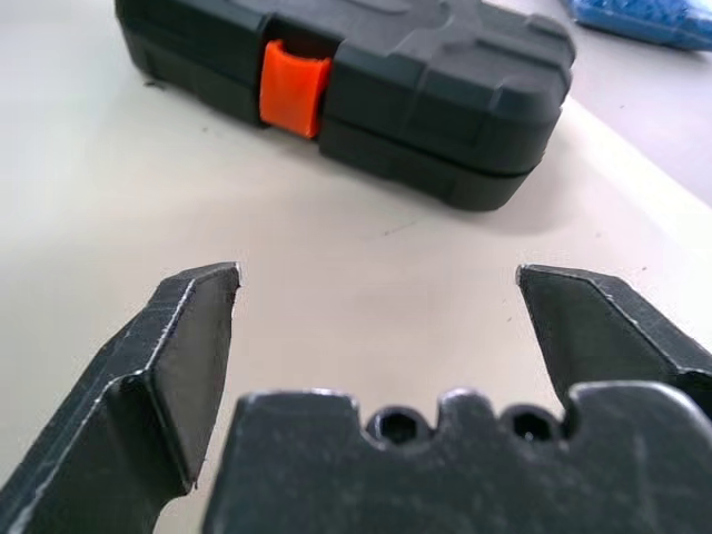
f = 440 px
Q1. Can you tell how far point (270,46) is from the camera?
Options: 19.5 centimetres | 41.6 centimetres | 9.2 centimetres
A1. 19.5 centimetres

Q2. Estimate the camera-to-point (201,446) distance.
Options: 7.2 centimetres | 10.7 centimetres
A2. 7.2 centimetres

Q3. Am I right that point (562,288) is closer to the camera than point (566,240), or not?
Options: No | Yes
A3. Yes

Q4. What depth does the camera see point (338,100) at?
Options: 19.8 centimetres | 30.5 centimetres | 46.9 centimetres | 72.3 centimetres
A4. 19.8 centimetres

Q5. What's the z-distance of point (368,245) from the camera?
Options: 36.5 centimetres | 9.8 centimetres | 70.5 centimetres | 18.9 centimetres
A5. 18.9 centimetres

